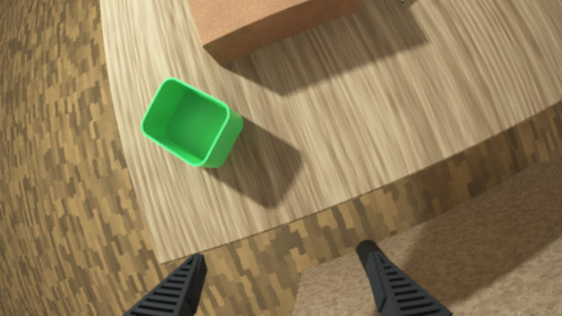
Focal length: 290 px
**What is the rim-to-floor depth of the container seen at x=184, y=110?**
4.2cm

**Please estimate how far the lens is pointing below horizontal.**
81°

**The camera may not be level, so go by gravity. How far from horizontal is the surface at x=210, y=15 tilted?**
0°

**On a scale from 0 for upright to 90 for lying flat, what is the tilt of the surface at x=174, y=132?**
90°

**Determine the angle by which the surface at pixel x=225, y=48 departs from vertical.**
0°

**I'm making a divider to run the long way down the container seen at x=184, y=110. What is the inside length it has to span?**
7.3cm

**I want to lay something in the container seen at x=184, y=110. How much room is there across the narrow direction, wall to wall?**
5.5cm

